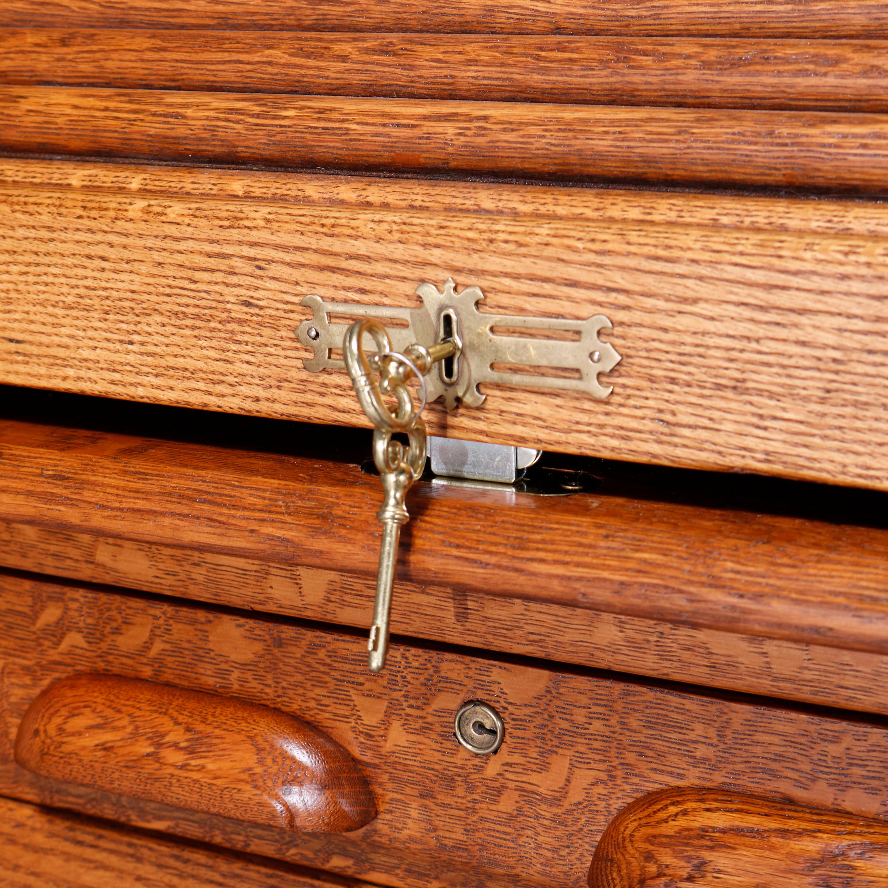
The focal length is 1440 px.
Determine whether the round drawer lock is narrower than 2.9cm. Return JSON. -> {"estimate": true}
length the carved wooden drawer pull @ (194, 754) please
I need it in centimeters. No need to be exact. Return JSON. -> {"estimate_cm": 12}
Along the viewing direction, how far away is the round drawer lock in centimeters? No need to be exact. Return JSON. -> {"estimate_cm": 47}
